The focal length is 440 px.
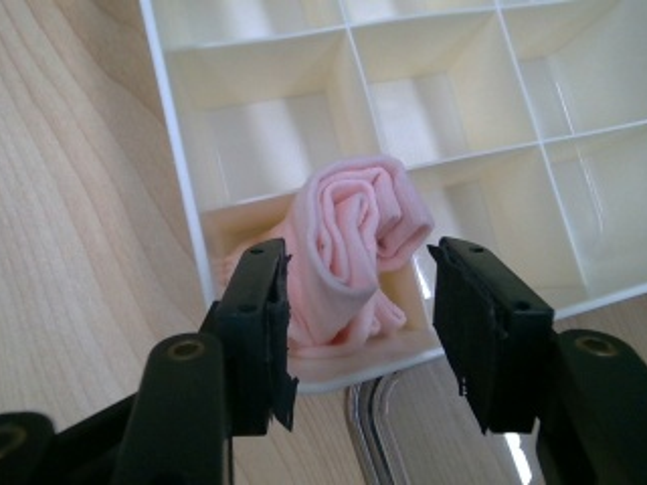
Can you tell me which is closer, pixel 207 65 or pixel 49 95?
pixel 207 65

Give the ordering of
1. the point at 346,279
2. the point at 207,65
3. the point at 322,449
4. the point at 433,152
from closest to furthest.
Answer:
the point at 346,279 < the point at 207,65 < the point at 322,449 < the point at 433,152

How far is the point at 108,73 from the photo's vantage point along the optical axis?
7.67 inches

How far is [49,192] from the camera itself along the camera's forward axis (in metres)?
0.184

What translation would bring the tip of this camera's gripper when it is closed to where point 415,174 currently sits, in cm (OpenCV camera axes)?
(2.6, -3.2, 5.4)

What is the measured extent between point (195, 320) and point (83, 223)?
62 millimetres

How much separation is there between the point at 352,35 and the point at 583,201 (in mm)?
142

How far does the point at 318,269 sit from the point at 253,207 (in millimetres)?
39

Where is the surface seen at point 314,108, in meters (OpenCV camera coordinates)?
(-0.004, -0.063, 0.205)

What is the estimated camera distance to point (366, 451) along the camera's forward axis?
18.7 cm

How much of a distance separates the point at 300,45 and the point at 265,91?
34 mm

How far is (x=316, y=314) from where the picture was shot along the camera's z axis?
0.133 meters

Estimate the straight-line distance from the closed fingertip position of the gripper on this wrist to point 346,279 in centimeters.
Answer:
2.0

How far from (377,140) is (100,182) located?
4.66 inches

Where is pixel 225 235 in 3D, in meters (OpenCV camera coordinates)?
(-0.041, -0.003, 0.184)

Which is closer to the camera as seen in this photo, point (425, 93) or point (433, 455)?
point (433, 455)

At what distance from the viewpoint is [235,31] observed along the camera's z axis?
0.204 m

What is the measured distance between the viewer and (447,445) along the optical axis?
19.3 cm

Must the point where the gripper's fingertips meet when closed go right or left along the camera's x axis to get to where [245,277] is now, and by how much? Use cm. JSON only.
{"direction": "left", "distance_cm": 2.4}

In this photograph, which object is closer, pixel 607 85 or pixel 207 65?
pixel 207 65

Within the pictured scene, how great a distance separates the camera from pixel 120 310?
181 millimetres

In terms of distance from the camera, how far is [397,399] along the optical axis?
0.191 meters

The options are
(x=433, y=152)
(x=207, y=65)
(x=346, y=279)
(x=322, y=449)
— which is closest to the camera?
(x=346, y=279)

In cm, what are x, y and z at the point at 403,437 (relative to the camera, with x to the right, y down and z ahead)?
(3.5, 8.5, 19.0)

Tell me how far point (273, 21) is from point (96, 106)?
90mm

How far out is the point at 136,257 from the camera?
185mm

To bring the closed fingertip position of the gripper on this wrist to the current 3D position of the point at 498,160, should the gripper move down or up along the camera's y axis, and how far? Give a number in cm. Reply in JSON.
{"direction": "up", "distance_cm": 4.0}
